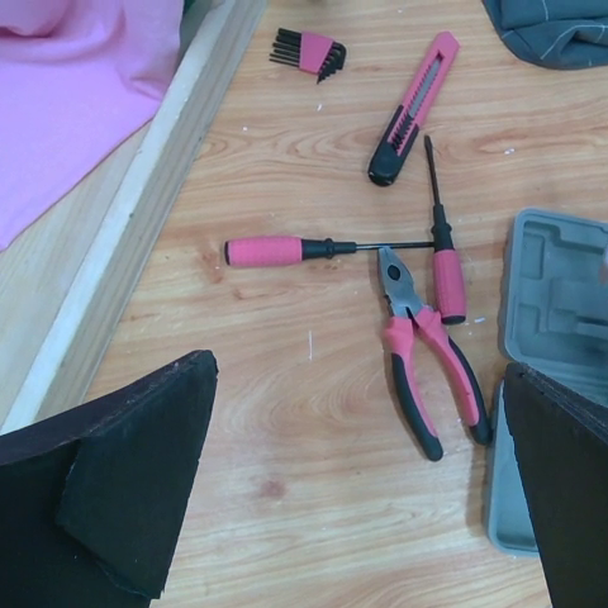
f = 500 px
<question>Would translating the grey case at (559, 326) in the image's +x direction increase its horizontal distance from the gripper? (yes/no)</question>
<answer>yes</answer>
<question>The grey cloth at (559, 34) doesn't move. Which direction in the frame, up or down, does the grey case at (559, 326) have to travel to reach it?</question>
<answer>up</answer>
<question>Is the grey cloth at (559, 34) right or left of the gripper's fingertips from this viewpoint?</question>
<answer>right</answer>
